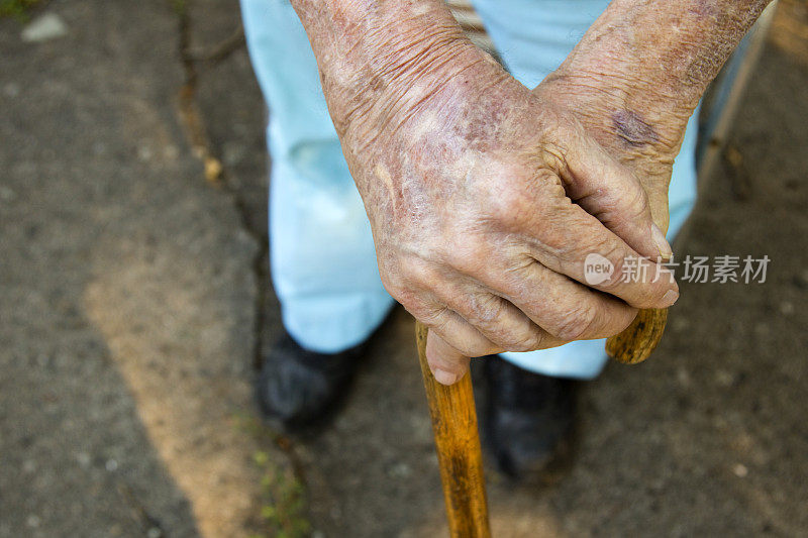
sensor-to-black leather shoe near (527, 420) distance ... 110.1 centimeters
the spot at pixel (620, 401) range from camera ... 114.8 centimeters
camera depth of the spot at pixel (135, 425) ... 113.7 centimeters
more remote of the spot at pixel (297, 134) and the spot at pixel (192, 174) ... the spot at pixel (192, 174)
